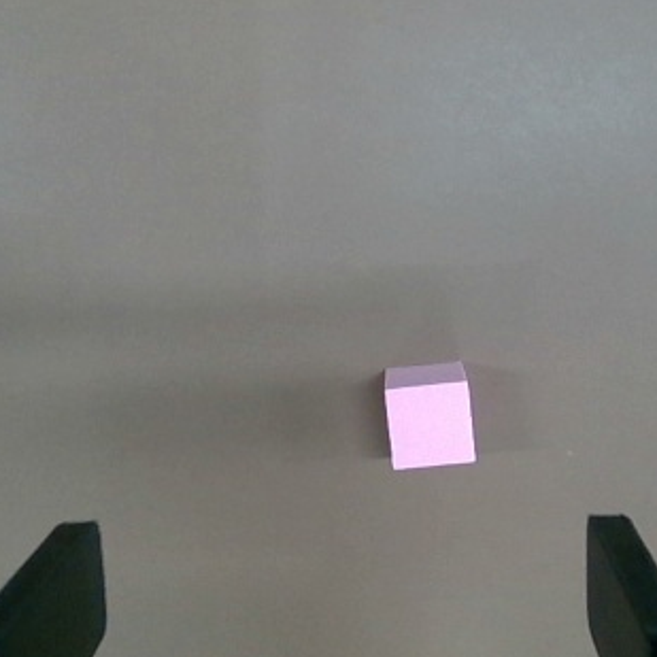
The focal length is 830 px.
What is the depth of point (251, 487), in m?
0.658
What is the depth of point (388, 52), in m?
0.629
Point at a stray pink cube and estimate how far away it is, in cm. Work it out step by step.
Position in the image: (430, 417)
Endpoints: (388, 420), (472, 411)
Span in pixels = sqrt((472 - 388)^2 + (420 - 411)^2) = 84 px
Actual span: about 6.1 cm
Depth = focal length * actual span / span in pixels = 830 * 6.1 / 84 = 60.3 cm
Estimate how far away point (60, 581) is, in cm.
13.2
